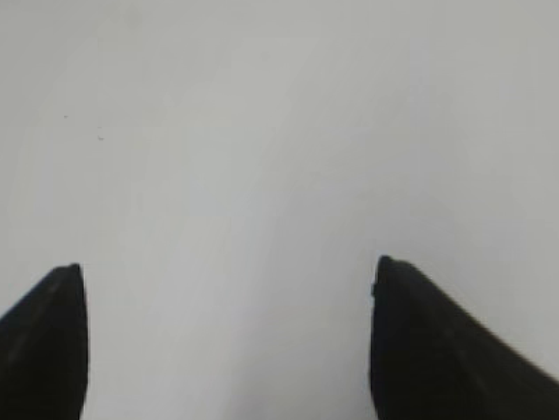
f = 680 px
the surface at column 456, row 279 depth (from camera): 35.7 centimetres
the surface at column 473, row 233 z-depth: 36.9 centimetres
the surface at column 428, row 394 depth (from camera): 9.6 centimetres
